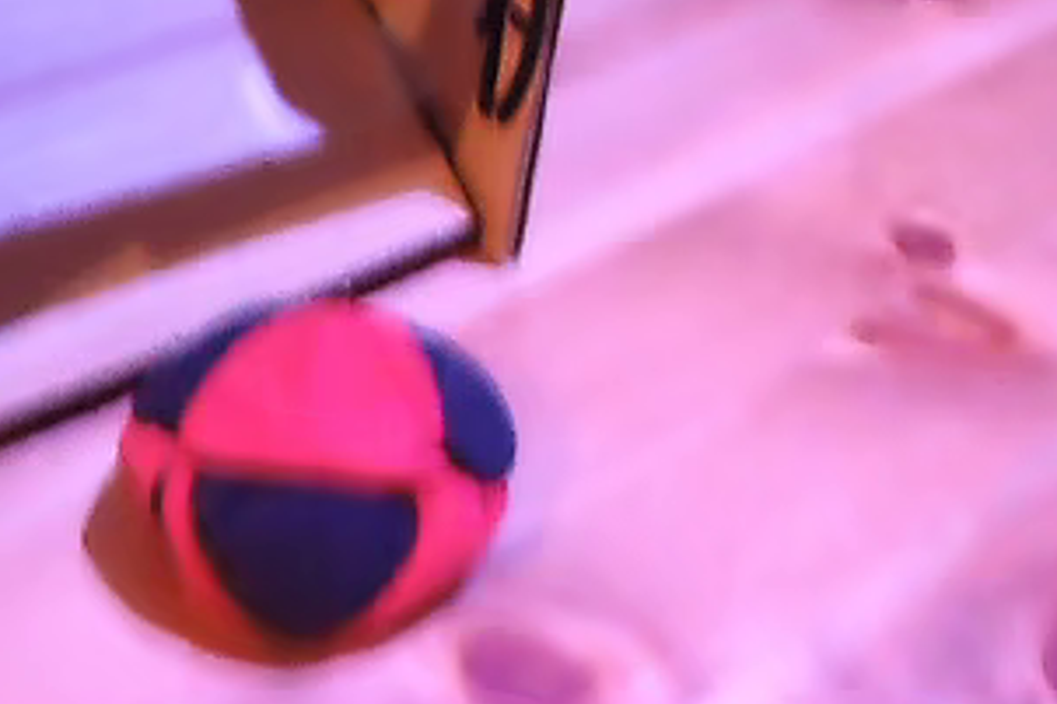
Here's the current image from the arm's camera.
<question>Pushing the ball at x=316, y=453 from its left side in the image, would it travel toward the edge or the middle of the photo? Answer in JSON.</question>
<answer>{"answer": "the middle"}</answer>
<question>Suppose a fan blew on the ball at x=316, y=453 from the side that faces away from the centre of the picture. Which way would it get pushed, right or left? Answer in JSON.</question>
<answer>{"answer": "right"}</answer>
